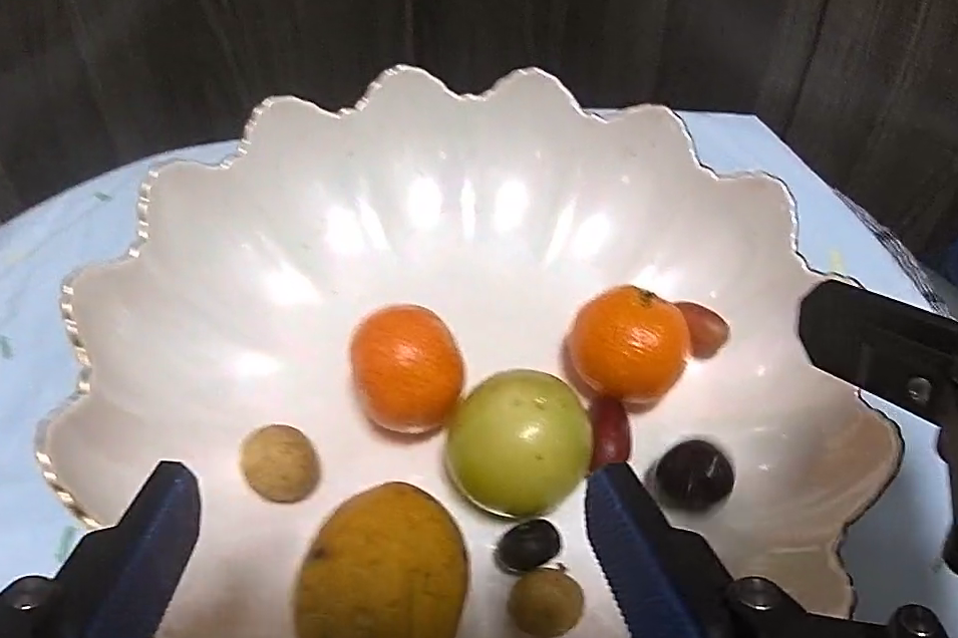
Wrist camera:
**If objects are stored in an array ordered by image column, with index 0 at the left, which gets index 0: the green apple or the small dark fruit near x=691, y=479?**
the green apple

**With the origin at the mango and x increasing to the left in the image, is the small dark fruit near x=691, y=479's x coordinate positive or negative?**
negative

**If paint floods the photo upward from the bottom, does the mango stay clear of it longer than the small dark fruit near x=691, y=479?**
no

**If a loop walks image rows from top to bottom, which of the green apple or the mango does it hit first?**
the green apple

